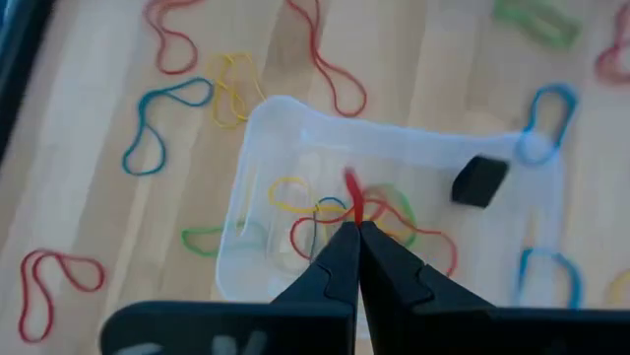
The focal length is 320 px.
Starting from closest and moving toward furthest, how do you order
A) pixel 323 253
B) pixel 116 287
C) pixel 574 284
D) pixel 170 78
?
pixel 323 253
pixel 574 284
pixel 116 287
pixel 170 78

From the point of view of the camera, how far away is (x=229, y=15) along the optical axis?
0.315m

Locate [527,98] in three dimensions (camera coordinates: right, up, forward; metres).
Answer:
(0.183, 0.073, 0.275)

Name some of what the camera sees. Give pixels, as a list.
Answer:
- red rubber band [351,192]

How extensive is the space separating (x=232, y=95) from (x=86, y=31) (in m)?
0.178

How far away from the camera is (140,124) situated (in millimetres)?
307

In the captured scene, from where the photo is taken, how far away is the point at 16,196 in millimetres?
307

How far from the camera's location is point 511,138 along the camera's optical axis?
0.272 metres

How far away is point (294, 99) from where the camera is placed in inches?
11.63

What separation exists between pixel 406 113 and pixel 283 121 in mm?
111

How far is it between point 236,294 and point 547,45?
1.150 feet

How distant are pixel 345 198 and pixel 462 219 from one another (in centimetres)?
9.9

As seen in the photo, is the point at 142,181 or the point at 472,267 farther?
the point at 142,181

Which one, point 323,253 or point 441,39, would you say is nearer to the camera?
point 323,253

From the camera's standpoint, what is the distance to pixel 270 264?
0.902 feet

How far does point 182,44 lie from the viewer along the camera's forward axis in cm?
31.5

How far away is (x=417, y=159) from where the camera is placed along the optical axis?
0.276 meters

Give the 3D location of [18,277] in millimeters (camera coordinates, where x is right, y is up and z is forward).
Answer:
(-280, -89, 295)
